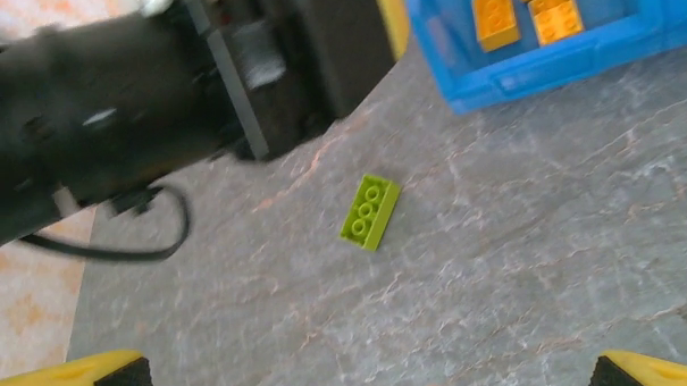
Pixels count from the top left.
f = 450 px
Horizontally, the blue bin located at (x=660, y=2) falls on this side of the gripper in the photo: right
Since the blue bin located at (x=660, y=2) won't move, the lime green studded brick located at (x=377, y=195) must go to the right in the image to meet it.
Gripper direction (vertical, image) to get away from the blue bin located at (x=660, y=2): down.
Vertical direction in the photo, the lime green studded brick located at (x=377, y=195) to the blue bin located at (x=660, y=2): up.
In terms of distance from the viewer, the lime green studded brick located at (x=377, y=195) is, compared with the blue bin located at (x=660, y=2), farther.
